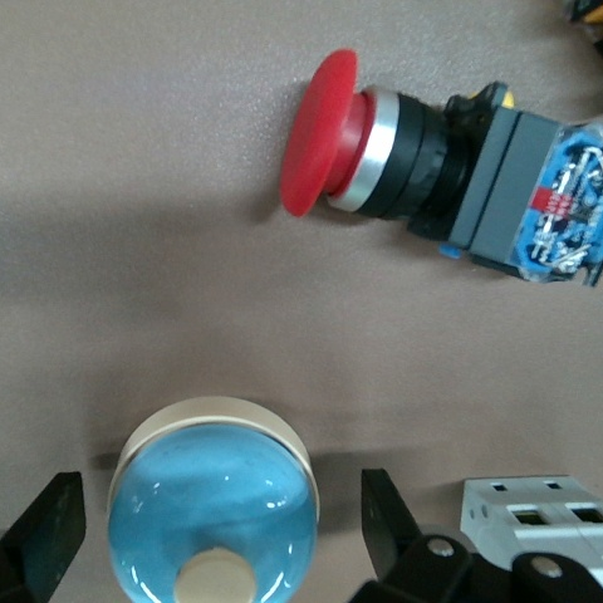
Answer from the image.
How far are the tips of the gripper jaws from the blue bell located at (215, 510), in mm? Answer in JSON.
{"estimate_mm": 45}
